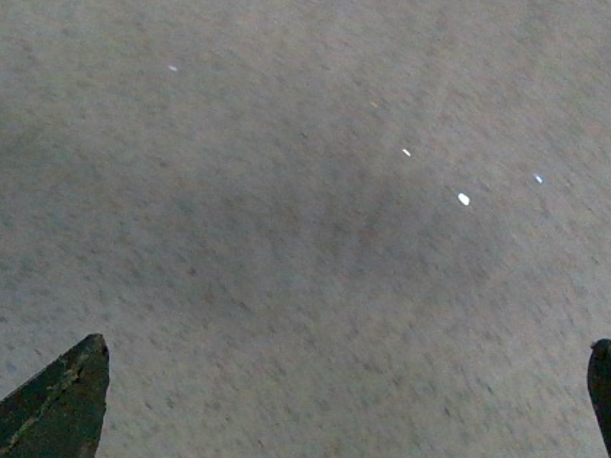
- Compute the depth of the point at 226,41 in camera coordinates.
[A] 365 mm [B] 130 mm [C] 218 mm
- A
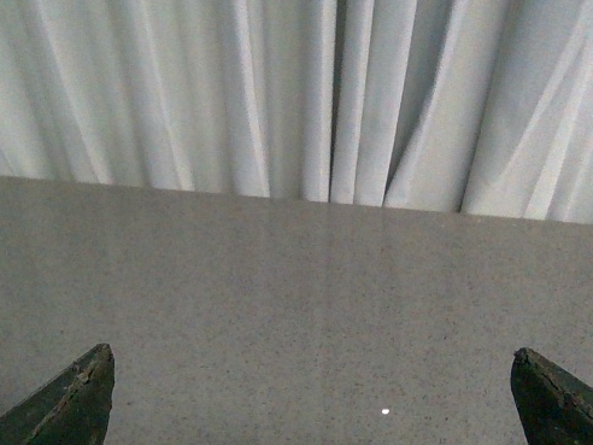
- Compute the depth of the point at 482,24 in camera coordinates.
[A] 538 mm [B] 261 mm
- A
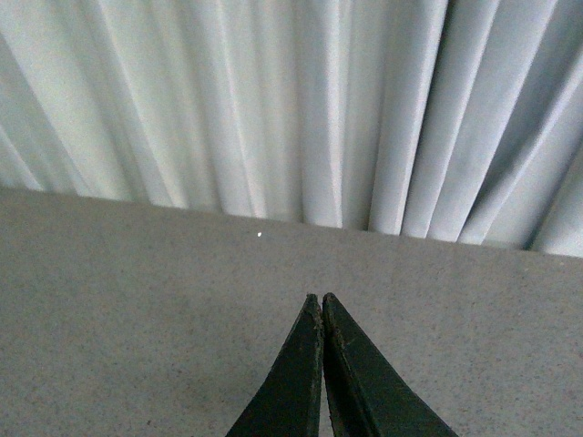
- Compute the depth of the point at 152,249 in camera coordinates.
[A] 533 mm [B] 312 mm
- A
